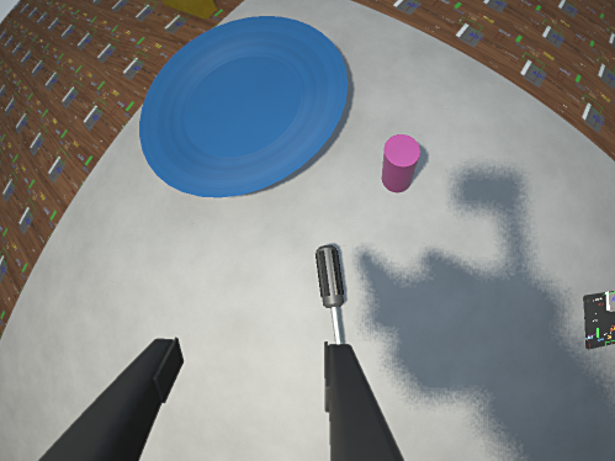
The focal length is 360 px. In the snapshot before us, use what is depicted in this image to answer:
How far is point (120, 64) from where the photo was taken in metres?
1.711

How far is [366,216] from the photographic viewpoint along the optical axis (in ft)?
1.071

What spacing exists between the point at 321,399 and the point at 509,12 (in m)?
1.972

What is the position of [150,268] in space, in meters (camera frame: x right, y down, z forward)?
(-0.165, 0.038, 0.351)

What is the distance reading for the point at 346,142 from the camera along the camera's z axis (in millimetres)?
347

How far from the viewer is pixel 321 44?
35.8 cm

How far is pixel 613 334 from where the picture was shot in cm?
25.6

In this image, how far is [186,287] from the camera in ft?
1.113

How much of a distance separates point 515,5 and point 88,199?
2.053m

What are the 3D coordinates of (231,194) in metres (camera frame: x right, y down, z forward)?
(-0.071, -0.034, 0.328)

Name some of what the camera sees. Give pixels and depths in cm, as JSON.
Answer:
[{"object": "screwdriver", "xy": [330, 284], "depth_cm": 29.9}, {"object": "plate", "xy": [243, 106], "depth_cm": 37.3}, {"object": "card", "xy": [613, 317], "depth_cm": 26.0}, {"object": "cylinder", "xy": [399, 162], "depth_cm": 26.9}]

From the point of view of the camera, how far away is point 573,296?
275 mm

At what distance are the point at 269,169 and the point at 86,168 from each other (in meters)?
1.661

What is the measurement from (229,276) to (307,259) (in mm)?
77

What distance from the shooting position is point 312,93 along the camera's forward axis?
0.358 m
